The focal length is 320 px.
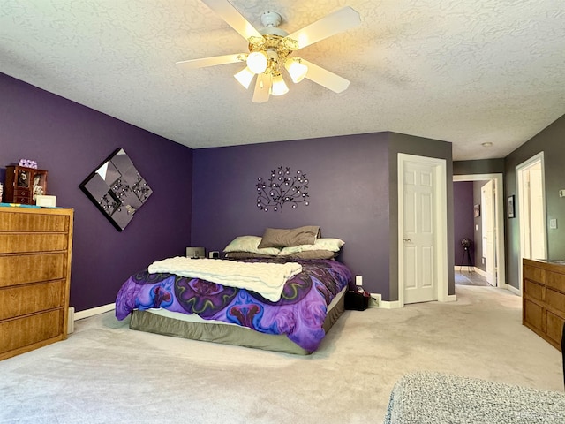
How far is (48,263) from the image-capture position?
2707 millimetres

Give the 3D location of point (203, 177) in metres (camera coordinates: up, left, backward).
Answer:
(0.58, 1.31, -5.37)

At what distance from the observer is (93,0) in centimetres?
187

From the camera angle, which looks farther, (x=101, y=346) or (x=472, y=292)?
(x=472, y=292)

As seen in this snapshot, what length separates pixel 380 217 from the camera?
4.31 meters

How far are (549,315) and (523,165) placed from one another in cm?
269

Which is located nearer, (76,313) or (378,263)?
(76,313)

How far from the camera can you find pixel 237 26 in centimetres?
177

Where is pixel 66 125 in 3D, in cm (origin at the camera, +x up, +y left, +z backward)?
(90, 226, -340)

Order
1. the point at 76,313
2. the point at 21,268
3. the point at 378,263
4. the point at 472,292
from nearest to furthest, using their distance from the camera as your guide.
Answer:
the point at 21,268 → the point at 76,313 → the point at 378,263 → the point at 472,292

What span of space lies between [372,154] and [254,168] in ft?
5.86

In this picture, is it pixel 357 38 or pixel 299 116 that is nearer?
pixel 357 38

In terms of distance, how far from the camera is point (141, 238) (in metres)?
4.36

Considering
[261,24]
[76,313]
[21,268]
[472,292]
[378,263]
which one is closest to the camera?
[261,24]

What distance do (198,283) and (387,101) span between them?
2.57 m

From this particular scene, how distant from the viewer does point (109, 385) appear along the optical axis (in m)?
2.00

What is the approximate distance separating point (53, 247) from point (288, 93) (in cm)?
250

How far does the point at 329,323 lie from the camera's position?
3123mm

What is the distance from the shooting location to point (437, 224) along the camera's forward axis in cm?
463

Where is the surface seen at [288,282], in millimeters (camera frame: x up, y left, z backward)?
(-575, -47, -2656)

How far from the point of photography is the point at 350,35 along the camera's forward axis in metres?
2.18

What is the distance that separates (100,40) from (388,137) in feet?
11.1

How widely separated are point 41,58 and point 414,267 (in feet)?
15.1
